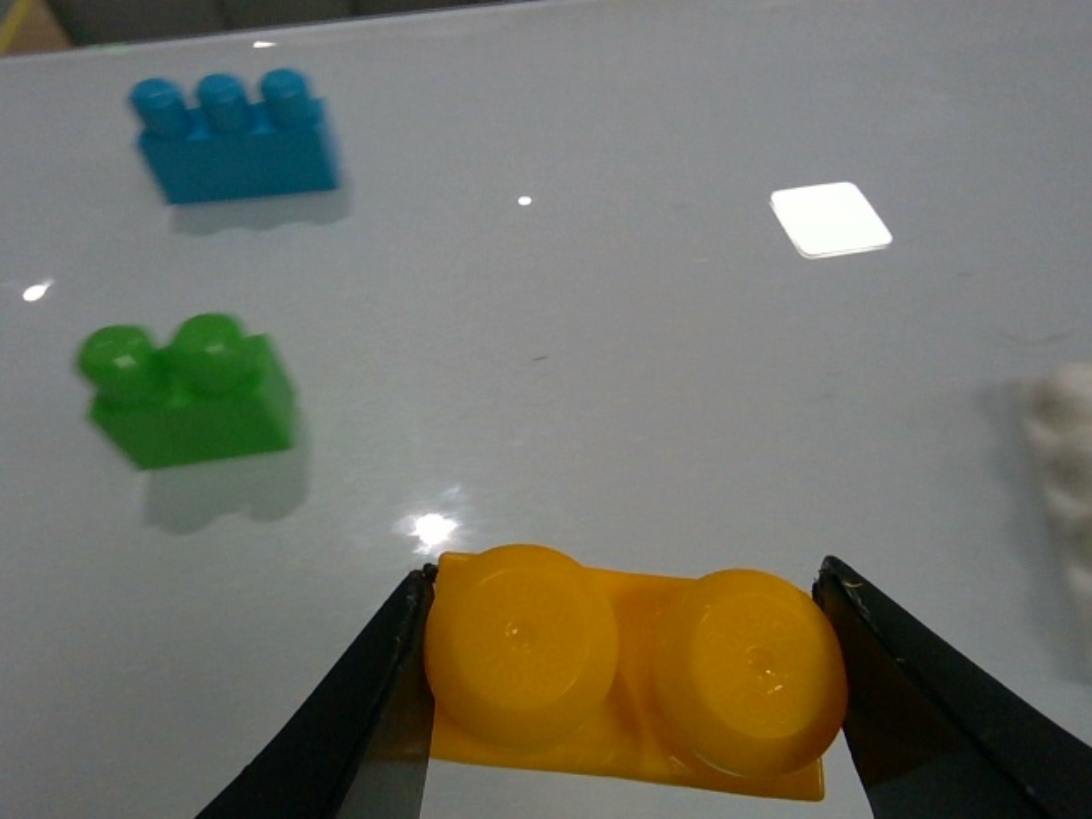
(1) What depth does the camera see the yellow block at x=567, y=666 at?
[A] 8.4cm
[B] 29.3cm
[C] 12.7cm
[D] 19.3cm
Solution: A
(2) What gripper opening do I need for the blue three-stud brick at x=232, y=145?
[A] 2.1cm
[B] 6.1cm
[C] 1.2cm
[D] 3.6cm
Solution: B
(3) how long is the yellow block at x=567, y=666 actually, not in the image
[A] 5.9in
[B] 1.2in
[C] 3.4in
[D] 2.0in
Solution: D
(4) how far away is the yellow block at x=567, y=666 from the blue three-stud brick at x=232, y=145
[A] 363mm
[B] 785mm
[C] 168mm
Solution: A
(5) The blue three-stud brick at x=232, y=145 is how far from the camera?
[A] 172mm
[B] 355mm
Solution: B
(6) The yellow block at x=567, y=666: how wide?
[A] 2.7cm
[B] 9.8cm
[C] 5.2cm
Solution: A
